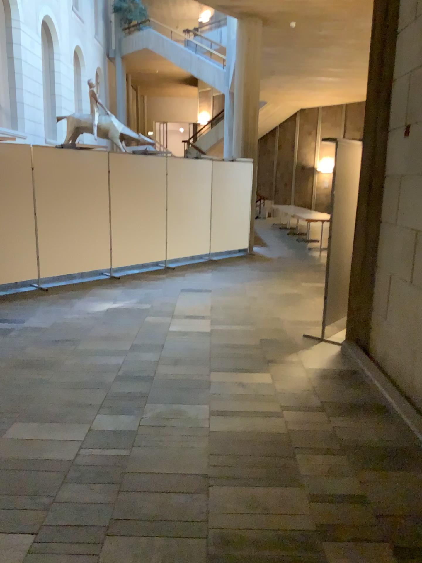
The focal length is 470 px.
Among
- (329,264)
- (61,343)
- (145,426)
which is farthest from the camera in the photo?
(329,264)

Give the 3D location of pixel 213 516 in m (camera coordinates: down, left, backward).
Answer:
(1.13, -0.01, -2.19)

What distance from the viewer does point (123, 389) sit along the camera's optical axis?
348cm

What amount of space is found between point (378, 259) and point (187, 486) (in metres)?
2.67

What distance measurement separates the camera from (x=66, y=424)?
296 centimetres

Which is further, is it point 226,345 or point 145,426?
point 226,345

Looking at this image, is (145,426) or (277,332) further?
(277,332)

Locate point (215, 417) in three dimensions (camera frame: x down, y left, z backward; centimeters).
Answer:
(95, -4, -312)

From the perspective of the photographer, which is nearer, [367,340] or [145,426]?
[145,426]

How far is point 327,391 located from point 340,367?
0.53 metres

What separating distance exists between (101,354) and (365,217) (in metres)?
2.62

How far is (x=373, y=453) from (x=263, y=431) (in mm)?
660

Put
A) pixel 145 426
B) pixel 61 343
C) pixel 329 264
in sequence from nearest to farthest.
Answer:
pixel 145 426, pixel 61 343, pixel 329 264

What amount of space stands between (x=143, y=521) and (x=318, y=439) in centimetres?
122

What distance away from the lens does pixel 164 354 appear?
4152 mm

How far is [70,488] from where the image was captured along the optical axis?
93.0 inches

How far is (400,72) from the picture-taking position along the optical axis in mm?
3740

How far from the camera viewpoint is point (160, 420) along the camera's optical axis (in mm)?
3066

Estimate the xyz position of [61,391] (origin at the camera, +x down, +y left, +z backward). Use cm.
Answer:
(85, 109, -342)

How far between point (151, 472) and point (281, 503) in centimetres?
70

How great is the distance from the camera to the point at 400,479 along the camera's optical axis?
2.49 meters

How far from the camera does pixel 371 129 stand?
4.03 m

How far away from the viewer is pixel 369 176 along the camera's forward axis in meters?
4.08
